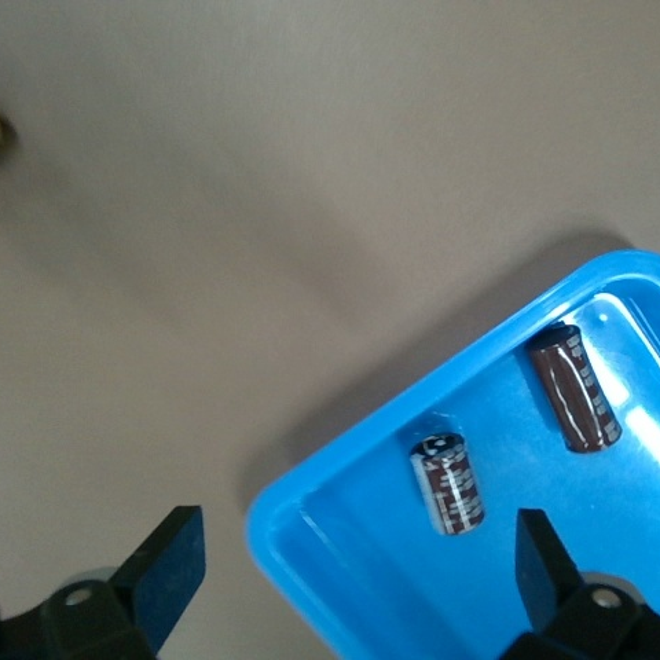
**Would moving the gripper 8 inches in its pointing direction leave it still before the electrolytic capacitor at 439,459? Answer in JSON.**
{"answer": false}

**Estimate the sideways and vertical offset of the dark brown capacitor at 556,351 from the gripper's line of sight. Report lengths in inches. Answer in JSON. Use signs: + is right and down.**
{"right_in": 3.5, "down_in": -1.8}

**How far is the dark brown capacitor at 556,351 beyond where the jaws currently end, along the gripper axis? Report lengths in inches. Answer in JSON.**
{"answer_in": 3.7}

**Q: lateral offset of the electrolytic capacitor at 439,459 from the end effector's fingertips. Report lengths in inches. Answer in JSON. Positive means right.**
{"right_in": 1.3}

